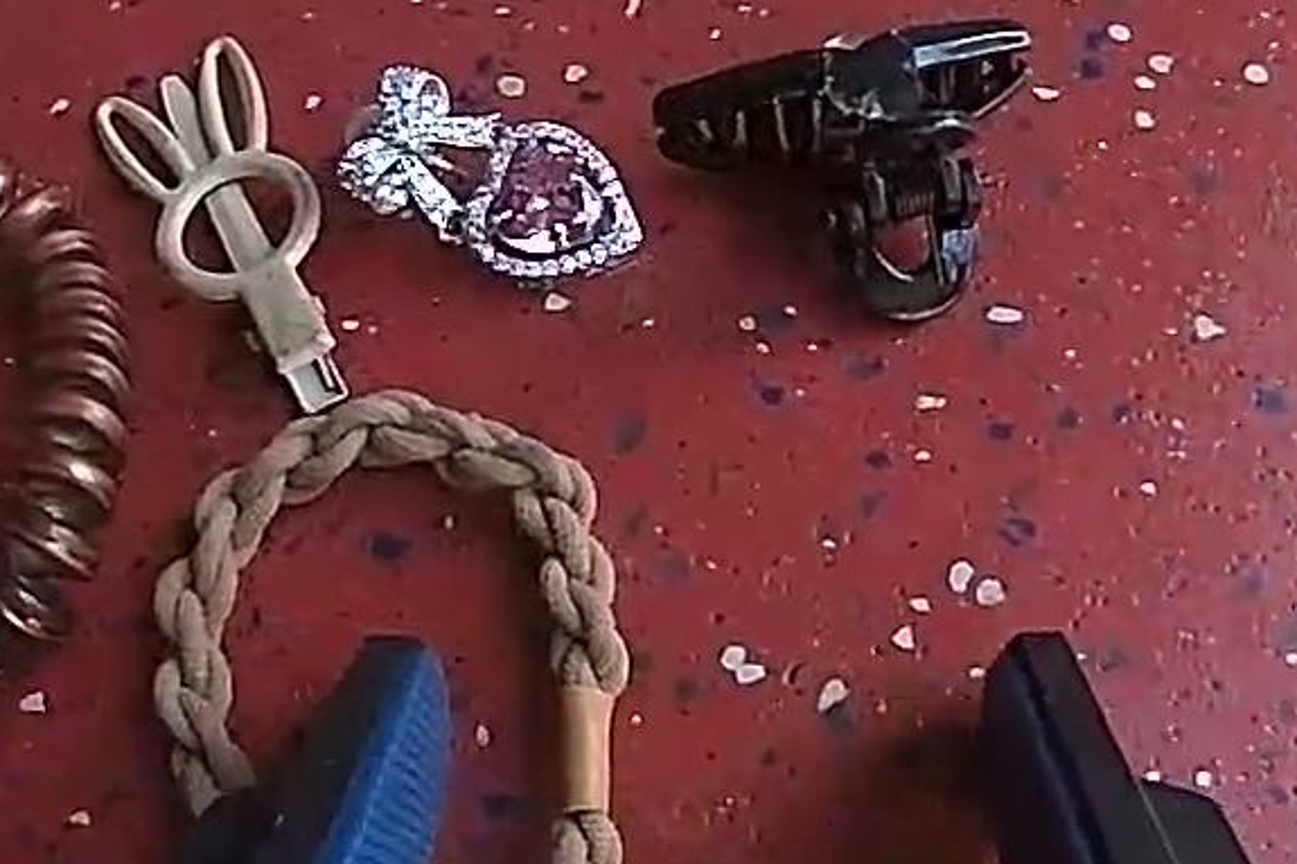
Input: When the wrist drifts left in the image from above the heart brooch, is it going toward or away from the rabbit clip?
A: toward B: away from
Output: A: toward
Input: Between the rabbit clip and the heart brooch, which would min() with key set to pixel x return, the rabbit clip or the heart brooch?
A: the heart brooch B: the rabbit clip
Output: B: the rabbit clip
